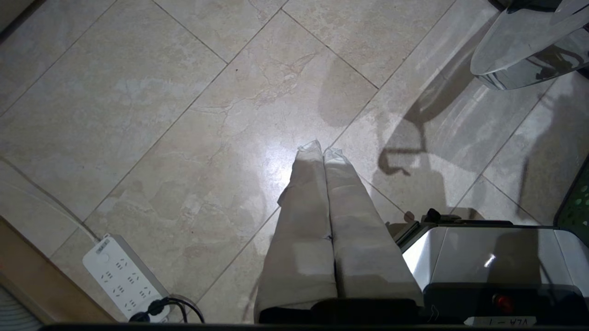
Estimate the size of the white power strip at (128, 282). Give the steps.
Actual size ≈ 19.0 cm
Edges: (97, 244), (148, 306)
Size in the image = √((148 - 97)² + (306 - 244)²) = 80 px
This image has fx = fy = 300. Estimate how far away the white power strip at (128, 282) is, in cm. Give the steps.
Depth = focal length · actual size / size in the image = 300 · 19.0 / 80 = 71.2 cm
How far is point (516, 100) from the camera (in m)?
0.771
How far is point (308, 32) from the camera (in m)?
0.776
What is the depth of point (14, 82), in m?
0.748
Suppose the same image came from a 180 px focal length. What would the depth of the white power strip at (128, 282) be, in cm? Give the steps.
Depth = focal length · actual size / size in the image = 180 · 19.0 / 80 = 42.8 cm
